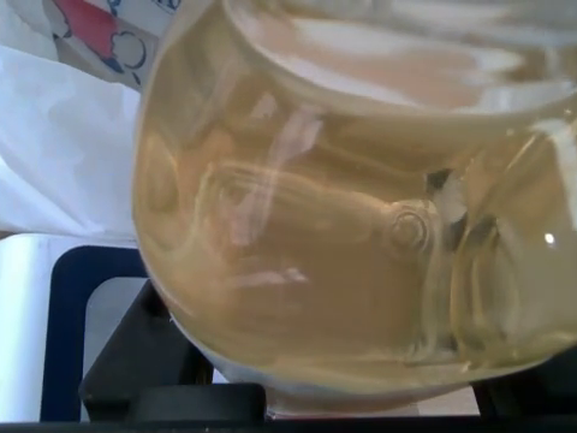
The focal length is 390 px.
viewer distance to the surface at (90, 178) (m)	0.126
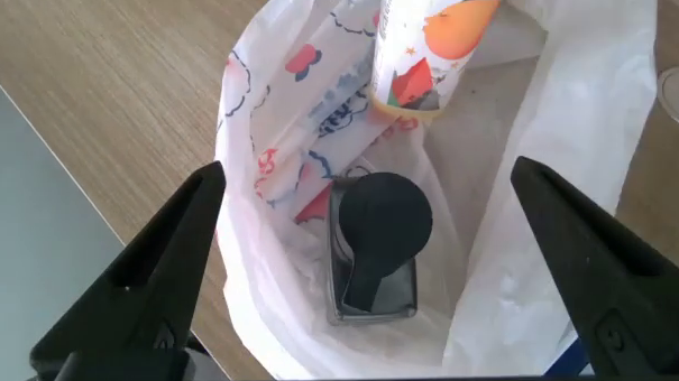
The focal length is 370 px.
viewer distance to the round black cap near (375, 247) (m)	0.118
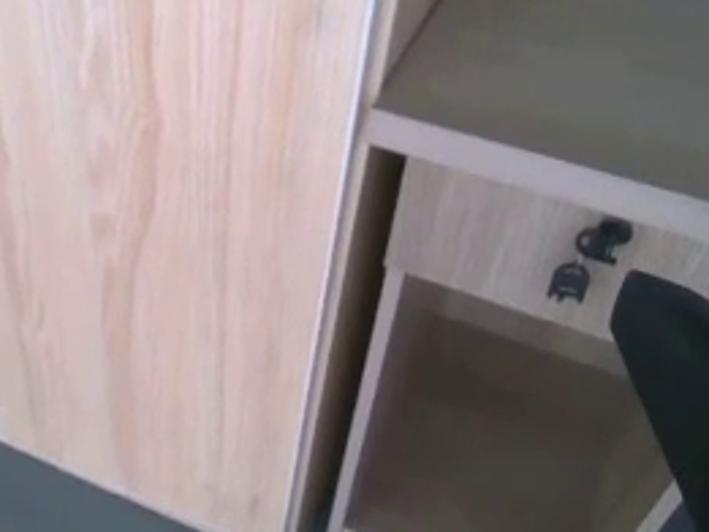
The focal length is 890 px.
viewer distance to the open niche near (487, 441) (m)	1.133
